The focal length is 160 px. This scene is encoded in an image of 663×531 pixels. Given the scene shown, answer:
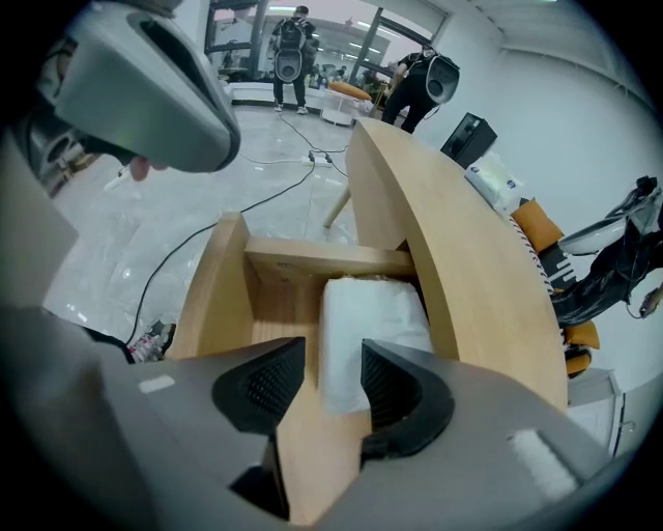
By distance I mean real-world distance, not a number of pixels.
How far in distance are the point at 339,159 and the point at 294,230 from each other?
867 millimetres

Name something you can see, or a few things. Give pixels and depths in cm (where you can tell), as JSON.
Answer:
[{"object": "white soft pack", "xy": [372, 310], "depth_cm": 11.4}, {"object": "open wooden drawer", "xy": [212, 302]}]

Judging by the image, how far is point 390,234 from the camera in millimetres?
146

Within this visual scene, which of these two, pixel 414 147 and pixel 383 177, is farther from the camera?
pixel 414 147

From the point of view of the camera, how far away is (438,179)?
177mm

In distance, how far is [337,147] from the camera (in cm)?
124.4

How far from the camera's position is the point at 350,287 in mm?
121

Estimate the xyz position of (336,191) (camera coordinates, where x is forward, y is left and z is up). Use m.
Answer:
(0.842, -0.015, 0.410)

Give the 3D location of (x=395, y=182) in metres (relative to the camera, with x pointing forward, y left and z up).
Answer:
(0.131, -0.058, 0.076)

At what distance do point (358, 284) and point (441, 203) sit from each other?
0.383 ft

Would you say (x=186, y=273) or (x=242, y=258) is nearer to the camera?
(x=242, y=258)

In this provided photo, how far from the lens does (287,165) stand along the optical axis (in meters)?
0.869

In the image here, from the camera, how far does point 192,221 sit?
51.1cm

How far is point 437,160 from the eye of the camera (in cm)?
27.2

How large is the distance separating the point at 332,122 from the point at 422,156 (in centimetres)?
234.8

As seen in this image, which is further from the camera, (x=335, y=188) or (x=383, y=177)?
(x=335, y=188)

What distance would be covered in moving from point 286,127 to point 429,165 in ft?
5.817

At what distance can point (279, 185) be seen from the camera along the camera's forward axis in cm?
74.8
